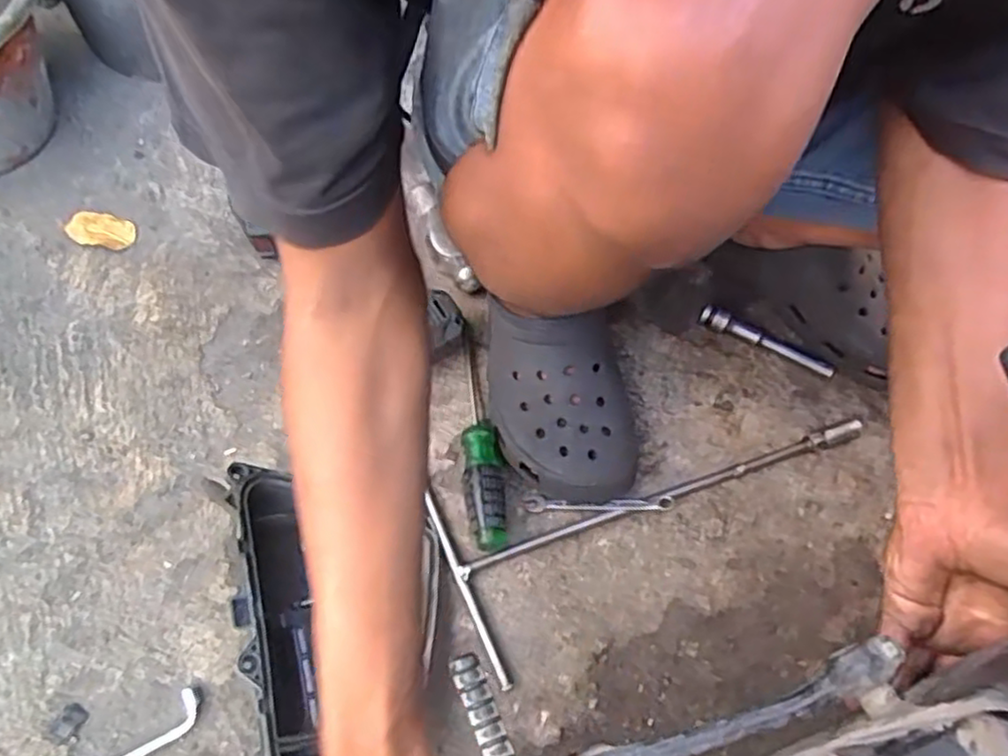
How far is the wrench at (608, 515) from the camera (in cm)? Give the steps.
Edge pixels: (497, 685), (861, 421)
Actual span parallel to the image plane ≈ 38.1 cm
Span in the image = sqrt((861 - 497)^2 + (685 - 421)^2) = 450 px
Focal length ≈ 700 px
Depth = focal length * actual span / span in the image = 700 * 38.1 / 450 = 59.3 cm
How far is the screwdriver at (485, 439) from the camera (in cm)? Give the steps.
Edge pixels: (472, 329), (483, 551)
Actual span parallel to the image plane ≈ 19.7 cm
Span in the image = sqrt((483 - 472)^2 + (551 - 329)^2) = 222 px
Depth = focal length * actual span / span in the image = 700 * 19.7 / 222 = 62.1 cm
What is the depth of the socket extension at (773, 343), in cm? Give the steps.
Edge pixels: (701, 311), (832, 377)
Actual span parallel to the image plane ≈ 13.6 cm
Span in the image = sqrt((832 - 701)^2 + (377 - 311)^2) = 147 px
Depth = focal length * actual span / span in the image = 700 * 13.6 / 147 = 64.8 cm
